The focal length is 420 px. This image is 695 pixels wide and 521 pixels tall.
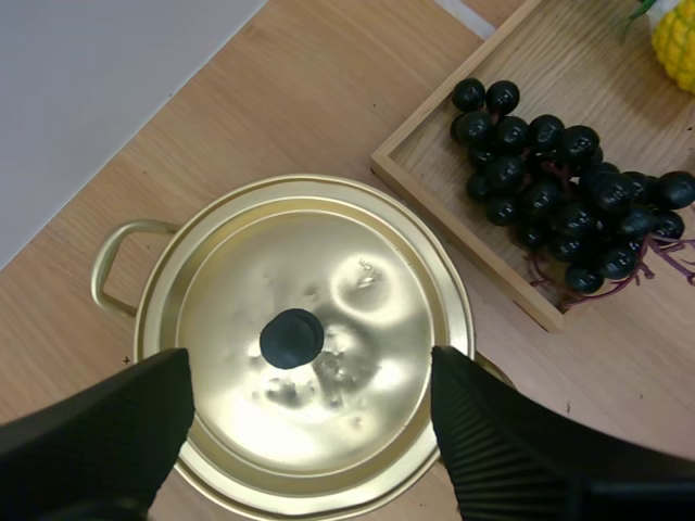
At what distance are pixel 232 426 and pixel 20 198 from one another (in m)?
0.245

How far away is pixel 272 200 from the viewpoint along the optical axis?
217 millimetres

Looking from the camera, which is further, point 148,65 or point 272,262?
point 148,65

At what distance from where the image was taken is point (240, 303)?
0.213m

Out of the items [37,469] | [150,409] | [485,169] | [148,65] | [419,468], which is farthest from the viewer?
[148,65]

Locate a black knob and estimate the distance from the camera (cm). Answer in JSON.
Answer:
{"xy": [291, 338], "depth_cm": 18.2}

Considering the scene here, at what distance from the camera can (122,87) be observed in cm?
31.2

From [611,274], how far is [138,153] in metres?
0.317

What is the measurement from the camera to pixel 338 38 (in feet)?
0.997

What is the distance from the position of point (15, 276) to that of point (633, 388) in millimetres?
426

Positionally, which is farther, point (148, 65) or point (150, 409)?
point (148, 65)

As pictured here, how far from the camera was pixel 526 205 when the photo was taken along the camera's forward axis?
23.3 cm

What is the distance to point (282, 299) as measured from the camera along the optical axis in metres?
0.210

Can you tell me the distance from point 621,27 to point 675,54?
0.053 m

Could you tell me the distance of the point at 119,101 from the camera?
1.020 ft

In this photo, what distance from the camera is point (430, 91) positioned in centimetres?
29.4

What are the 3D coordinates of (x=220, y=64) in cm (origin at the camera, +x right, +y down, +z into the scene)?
(-9.8, -14.2, 30.8)

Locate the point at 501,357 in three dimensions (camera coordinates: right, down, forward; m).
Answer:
(0.094, 0.064, 0.269)
